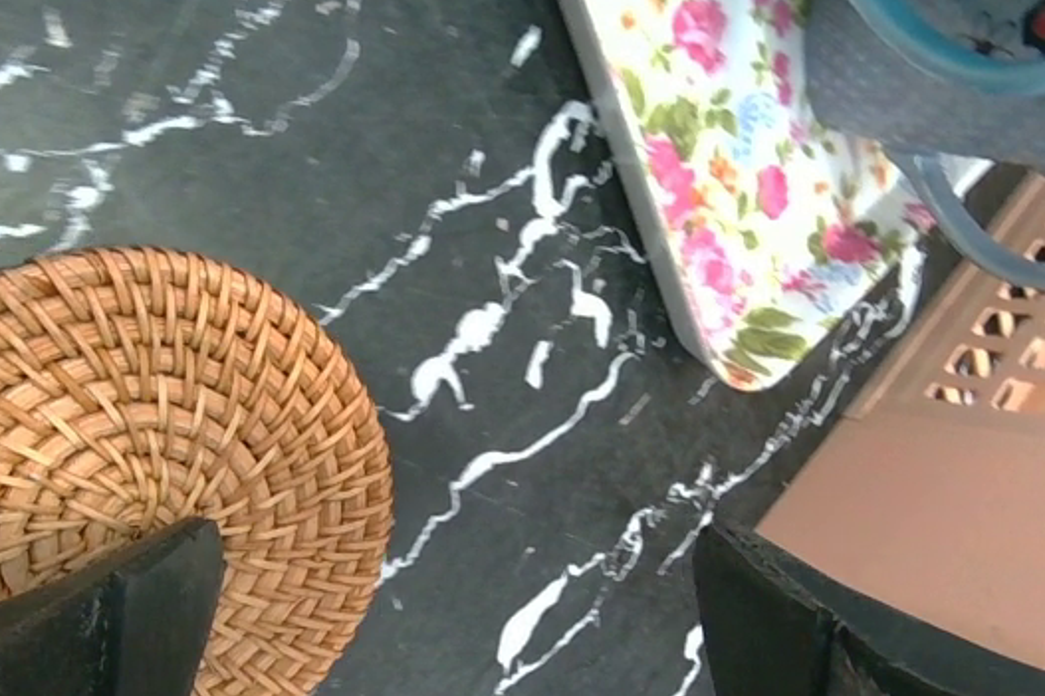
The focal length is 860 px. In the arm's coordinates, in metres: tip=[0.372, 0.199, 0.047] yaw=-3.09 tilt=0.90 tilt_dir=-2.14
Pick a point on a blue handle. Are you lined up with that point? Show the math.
Blue handle: pixel (1028, 78)
Where the gripper would land if lowered straight down: (379, 506)
Gap right in the image ~ 0.109 m
Gap up in the image ~ 0.082 m
Image right, in the arm's axes = (cos(yaw), sin(yaw)) = (cos(-3.09), sin(-3.09)) = (-0.999, -0.052)
Image up, in the arm's axes = (-sin(yaw), cos(yaw)) = (0.052, -0.999)
Move = gap right * image right + gap up * image up = 0.109 * (-0.999, -0.052) + 0.082 * (0.052, -0.999) = (-0.105, -0.088) m
Target = tip + move = (0.372, 0.199) + (-0.105, -0.088) = (0.267, 0.111) m
Distance to move = sqrt((-0.105)**2 + (-0.088)**2) = 0.137 m
Lined up (within 0.02 m)? 0.137 >= 0.02, so no
